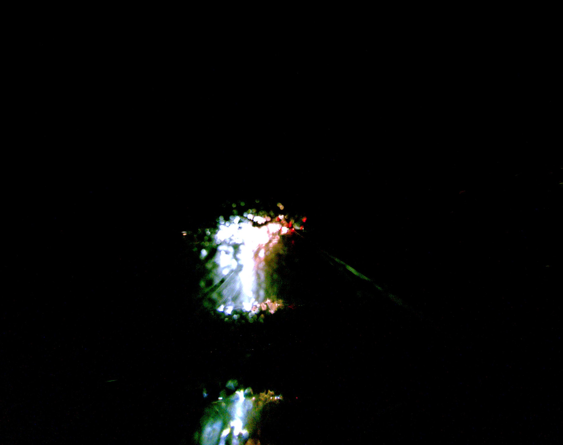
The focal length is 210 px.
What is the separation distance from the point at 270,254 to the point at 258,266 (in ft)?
9.10

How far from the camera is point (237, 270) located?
6864mm

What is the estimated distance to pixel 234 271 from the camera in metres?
6.56

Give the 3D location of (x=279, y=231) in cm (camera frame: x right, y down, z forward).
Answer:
(-64, 114, 2261)

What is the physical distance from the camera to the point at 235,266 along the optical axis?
7.04 meters

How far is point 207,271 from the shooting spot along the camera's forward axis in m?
6.81

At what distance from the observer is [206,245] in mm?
14328

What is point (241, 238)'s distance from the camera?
1583 centimetres

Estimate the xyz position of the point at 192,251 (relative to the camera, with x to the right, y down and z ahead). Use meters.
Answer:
(-4.95, 1.59, 11.21)

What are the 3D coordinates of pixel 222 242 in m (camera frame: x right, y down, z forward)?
(-4.66, 1.54, 15.56)

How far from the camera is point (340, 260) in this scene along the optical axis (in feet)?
26.4

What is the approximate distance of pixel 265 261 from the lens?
8.21 metres

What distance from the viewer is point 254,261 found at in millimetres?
8467

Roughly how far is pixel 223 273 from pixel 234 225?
375 inches
